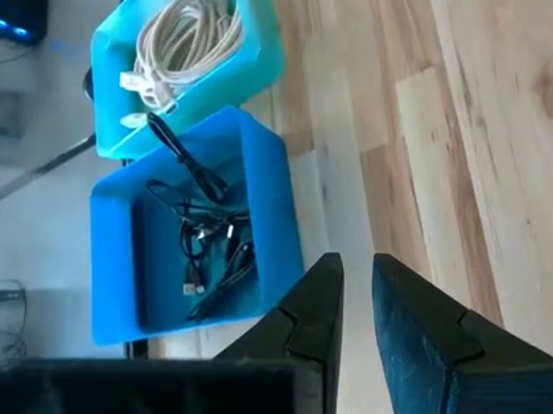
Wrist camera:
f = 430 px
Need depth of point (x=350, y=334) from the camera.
Close to 13.7 in.
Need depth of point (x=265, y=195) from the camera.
Close to 14.5 in.
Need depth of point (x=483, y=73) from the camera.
Close to 11.9 in.
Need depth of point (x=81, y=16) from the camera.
Close to 115.5 in.
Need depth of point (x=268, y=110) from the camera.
Close to 17.6 in.
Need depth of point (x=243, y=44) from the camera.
Close to 15.4 in.
